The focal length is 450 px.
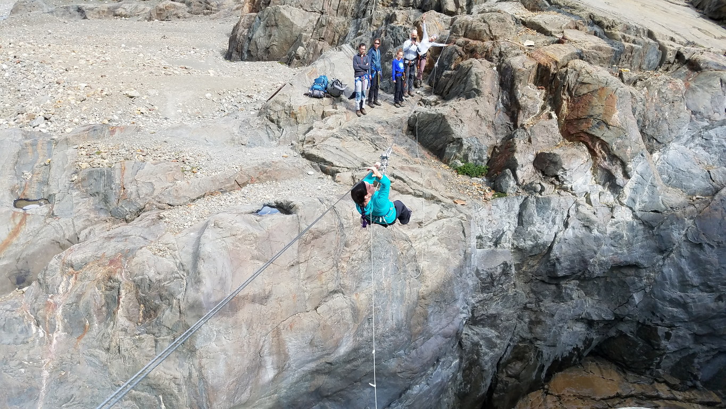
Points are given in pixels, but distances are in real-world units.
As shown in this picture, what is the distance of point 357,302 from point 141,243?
4.13 m

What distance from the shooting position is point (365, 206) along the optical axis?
23.7ft

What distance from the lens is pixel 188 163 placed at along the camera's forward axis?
1033 centimetres

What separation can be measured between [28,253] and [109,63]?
29.7ft

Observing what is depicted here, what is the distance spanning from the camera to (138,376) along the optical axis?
7324 mm

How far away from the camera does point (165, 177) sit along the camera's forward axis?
9.77 meters

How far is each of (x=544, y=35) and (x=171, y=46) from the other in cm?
1445

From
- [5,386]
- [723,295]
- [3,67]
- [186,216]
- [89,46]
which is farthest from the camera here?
[89,46]

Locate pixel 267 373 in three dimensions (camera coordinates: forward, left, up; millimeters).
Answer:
(8062, 1696, -2999)

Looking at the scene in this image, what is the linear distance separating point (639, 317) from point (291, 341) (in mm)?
9247

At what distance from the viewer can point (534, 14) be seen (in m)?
14.0

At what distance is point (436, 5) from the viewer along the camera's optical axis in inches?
610

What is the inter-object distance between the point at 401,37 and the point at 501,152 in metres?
5.81

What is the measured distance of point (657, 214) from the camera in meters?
11.0

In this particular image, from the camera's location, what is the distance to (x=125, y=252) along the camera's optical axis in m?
7.96

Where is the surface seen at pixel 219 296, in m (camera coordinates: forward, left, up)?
(7.67, 2.43, -1.55)

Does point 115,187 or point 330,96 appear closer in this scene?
point 115,187

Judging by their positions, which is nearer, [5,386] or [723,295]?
[5,386]

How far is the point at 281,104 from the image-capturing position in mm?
12477

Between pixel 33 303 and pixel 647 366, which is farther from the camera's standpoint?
pixel 647 366

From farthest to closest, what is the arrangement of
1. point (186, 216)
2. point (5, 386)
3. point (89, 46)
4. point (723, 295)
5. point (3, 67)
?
point (89, 46), point (3, 67), point (723, 295), point (186, 216), point (5, 386)

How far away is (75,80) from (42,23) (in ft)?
34.9

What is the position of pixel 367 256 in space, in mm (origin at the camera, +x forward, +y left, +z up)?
(9109, -86, -1054)
